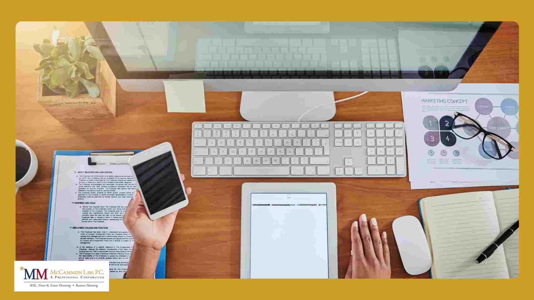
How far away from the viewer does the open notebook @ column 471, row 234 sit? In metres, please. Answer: About 0.877 metres.
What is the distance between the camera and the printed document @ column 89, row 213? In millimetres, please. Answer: About 886 millimetres.
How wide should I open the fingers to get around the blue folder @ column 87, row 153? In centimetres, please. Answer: About 26.5 centimetres.
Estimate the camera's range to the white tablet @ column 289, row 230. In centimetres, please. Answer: About 86.4 centimetres.
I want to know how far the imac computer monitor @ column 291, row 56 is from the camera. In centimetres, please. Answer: About 80.8 centimetres.
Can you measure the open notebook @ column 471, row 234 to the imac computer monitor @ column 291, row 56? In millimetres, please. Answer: About 491 millimetres.
